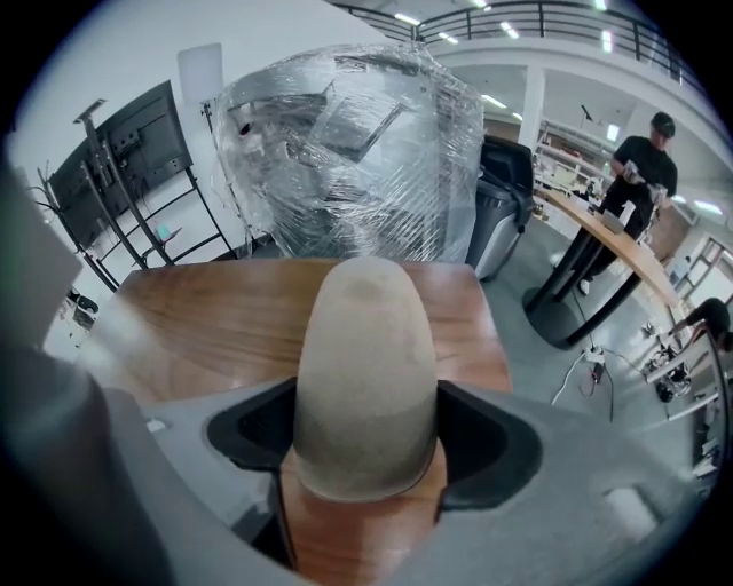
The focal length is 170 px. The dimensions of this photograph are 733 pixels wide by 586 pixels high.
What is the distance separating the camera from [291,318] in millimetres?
155

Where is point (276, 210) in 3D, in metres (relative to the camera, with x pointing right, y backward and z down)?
(-0.196, -0.324, -0.184)

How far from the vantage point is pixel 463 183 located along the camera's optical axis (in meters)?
0.386

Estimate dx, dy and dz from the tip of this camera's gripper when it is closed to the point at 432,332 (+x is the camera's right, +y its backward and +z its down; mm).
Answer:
(62, -34, -21)

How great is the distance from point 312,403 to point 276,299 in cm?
13.7

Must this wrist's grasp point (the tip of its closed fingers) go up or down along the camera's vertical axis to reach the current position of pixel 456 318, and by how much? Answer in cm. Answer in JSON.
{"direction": "up", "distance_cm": 3.2}

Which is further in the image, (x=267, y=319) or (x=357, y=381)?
(x=267, y=319)

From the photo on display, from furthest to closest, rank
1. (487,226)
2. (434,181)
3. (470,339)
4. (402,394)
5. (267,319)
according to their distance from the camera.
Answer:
(487,226) → (434,181) → (267,319) → (470,339) → (402,394)

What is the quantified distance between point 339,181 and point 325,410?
308 millimetres

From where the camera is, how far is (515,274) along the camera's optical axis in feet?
3.706

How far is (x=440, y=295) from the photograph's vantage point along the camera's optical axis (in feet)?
0.547

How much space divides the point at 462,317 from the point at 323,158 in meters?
0.295

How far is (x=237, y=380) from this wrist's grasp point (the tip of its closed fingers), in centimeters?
10.3

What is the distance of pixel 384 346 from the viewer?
0.240 feet

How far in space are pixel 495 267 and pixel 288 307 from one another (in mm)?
1228

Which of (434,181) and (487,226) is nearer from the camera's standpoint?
(434,181)

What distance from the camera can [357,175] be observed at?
10.07 inches

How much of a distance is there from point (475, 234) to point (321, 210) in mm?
820

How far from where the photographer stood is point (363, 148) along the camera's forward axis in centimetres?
21.7

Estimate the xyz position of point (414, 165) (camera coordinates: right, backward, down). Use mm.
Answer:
(88, -277, -248)

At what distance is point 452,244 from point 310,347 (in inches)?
22.31

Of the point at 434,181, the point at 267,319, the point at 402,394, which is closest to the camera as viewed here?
the point at 402,394

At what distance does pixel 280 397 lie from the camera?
0.196 ft

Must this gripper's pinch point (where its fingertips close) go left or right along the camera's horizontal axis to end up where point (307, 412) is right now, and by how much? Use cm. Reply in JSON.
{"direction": "left", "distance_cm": 1.9}

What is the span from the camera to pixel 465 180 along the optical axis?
0.384m

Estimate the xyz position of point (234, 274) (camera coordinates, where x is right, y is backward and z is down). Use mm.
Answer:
(-188, -206, -30)

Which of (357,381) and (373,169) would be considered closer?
(357,381)
